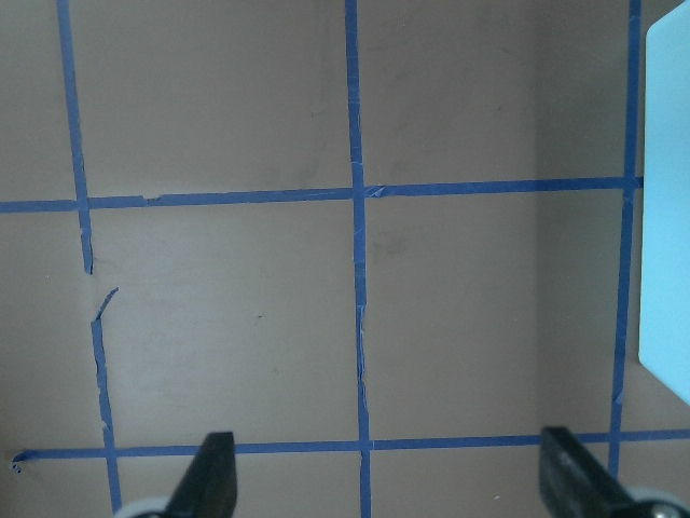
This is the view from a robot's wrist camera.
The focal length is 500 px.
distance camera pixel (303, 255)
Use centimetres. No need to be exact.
Pixel (303, 255) sits 45 cm from the camera.
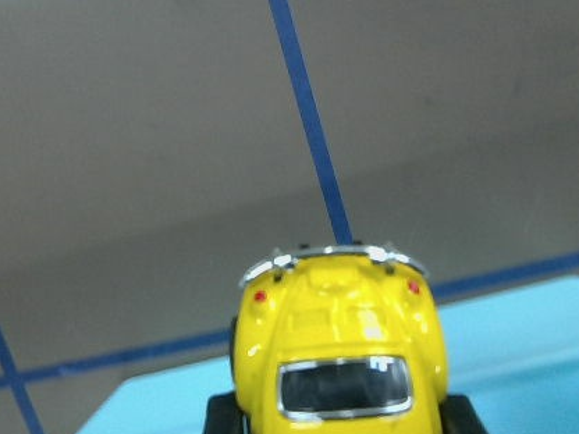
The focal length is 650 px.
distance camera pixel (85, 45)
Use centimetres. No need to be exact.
Pixel (85, 45) sits 37 cm from the camera.
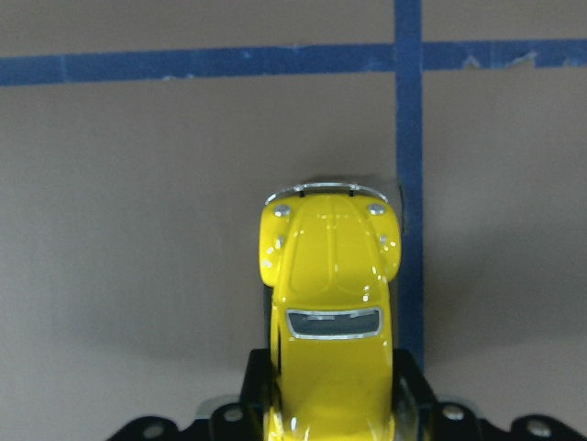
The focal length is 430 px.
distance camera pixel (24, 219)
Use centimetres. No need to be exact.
Pixel (24, 219) sits 16 cm from the camera.
